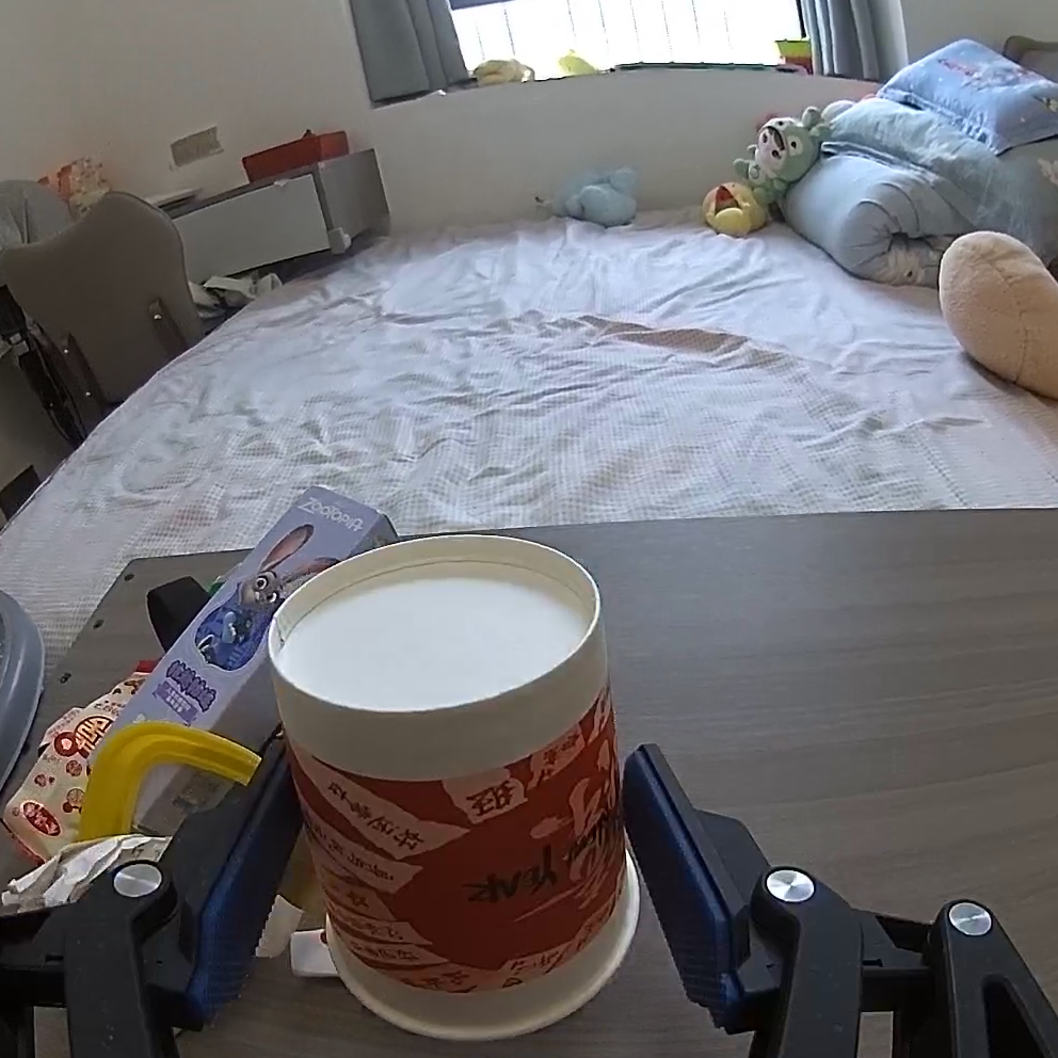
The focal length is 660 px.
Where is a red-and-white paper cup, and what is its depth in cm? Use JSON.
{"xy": [443, 695], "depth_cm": 8.4}
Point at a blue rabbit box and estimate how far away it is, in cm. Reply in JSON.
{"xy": [211, 682], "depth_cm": 22.5}
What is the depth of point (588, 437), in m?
0.584
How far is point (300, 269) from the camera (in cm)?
139.0
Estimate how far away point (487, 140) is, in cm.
141.7
